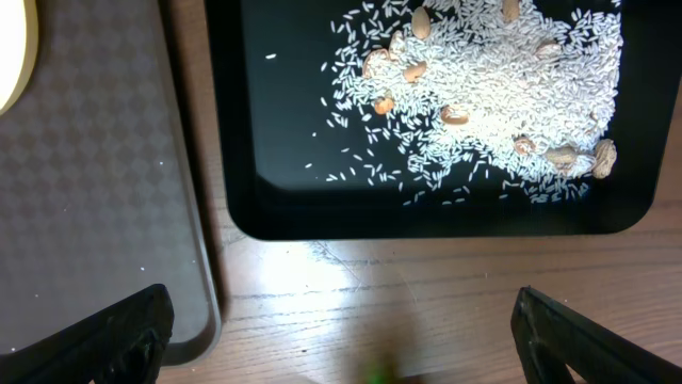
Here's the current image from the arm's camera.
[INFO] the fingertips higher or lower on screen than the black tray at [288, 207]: lower
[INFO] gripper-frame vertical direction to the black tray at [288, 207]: down
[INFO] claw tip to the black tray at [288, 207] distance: 173 millimetres
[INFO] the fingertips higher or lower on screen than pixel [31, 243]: lower
